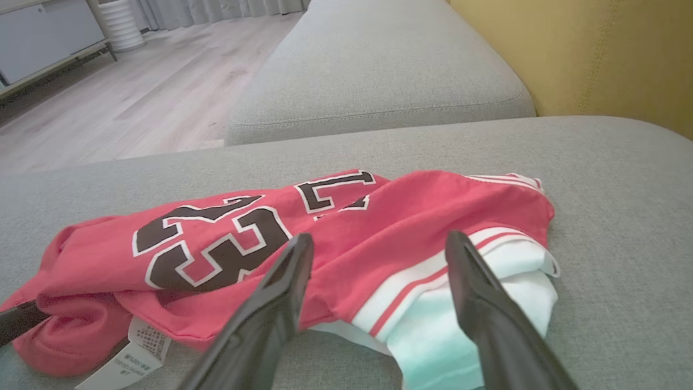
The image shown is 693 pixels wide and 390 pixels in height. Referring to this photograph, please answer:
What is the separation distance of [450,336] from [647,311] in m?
0.135

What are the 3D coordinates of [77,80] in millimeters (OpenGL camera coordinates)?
(-1869, 798, -2434)

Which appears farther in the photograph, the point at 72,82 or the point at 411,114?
the point at 72,82

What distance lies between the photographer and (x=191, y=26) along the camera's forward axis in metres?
3.514

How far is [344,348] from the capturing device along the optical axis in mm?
188

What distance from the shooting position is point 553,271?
18.8 cm

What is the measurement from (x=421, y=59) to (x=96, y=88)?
7.620ft

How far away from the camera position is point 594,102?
47.4 cm

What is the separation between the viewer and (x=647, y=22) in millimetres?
394

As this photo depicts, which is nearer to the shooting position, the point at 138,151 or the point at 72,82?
the point at 138,151

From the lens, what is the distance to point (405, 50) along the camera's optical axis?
676 mm

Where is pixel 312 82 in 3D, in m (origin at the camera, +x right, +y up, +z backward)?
(-0.060, 0.206, -0.623)

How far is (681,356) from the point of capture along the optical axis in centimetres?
15.4

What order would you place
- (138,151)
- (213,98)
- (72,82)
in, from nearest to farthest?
(138,151)
(213,98)
(72,82)

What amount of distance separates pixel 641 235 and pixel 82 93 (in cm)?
273.5

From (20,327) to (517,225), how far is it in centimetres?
31.4

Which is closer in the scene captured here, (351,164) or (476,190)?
(476,190)

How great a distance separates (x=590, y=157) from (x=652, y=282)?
0.507 feet

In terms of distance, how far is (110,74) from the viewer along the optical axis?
2.406m

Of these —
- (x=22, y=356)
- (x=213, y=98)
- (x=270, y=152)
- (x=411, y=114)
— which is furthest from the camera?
(x=213, y=98)

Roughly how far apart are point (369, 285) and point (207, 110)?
162.3cm

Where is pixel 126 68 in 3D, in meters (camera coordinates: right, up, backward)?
(-1.548, 0.894, -2.471)

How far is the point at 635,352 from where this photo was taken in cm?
16.0
